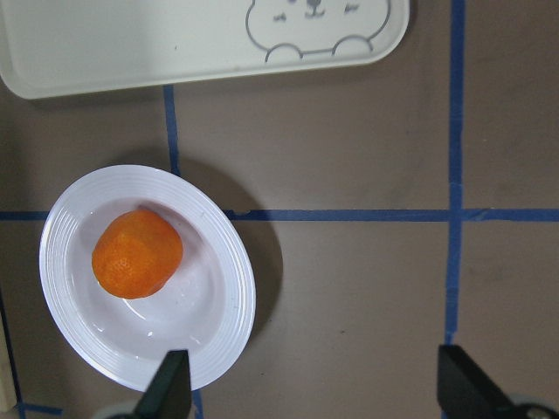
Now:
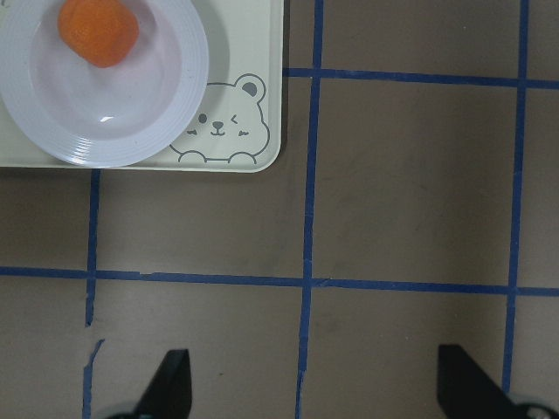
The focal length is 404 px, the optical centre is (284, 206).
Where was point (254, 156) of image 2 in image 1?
[369, 40]
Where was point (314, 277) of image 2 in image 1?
[465, 207]
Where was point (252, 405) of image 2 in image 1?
[385, 370]
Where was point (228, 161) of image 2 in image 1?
[332, 51]
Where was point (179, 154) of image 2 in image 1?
[265, 52]
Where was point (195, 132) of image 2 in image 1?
[283, 16]
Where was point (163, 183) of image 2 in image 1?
[250, 95]
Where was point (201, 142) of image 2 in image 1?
[292, 30]
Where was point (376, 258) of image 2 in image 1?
out of view
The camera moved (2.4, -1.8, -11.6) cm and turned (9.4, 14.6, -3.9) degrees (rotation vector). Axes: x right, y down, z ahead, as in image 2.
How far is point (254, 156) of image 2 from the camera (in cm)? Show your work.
Same point in image 1: (369, 40)
Lens distortion: small
Without the rotation = (369, 40) rotated by (-9.4, -14.6, 3.9) degrees = (271, 118)
Shift in y = 118 - 156 = -38 px
Pixels from centre = 118 - 206 = -88 px
Depth = (focal length * move down - pixels from centre * move ahead) / shift = (404 * (-1.8) - (-88) * (-11.6)) / (-38) = (-727.2 - 1020.8) / (-38) = -1748 / (-38) = 46.0 cm
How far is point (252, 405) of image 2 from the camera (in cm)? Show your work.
Same point in image 1: (385, 370)
Lens distortion: small
Without the rotation = (385, 370) rotated by (-9.4, -14.6, 3.9) degrees = (270, 451)
Shift in y = 451 - 405 = 46 px
Pixels from centre = 451 - 206 = 245 px
Depth = (focal length * move down - pixels from centre * move ahead) / shift = (404 * (-1.8) - 245 * (-11.6)) / 46 = (-727.2 - (-2842)) / 46 = 2114.8 / 46 = 46.0 cm
